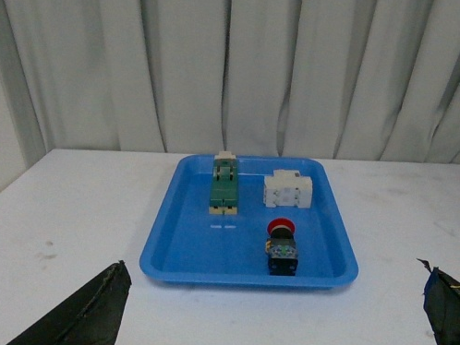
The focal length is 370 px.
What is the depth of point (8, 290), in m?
0.44
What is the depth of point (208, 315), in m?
0.41
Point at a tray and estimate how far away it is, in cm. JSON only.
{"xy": [193, 248], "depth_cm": 50.9}
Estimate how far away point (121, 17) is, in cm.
60.4
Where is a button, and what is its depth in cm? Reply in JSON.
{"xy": [283, 246], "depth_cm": 46.4}
